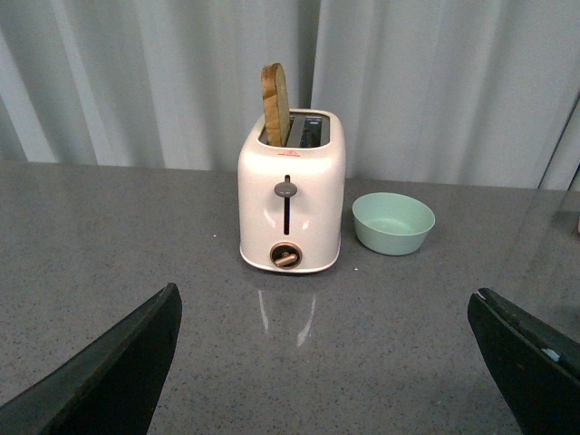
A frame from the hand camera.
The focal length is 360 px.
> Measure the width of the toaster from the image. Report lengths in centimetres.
About 11.9 centimeters
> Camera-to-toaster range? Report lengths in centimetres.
About 37.5 centimeters
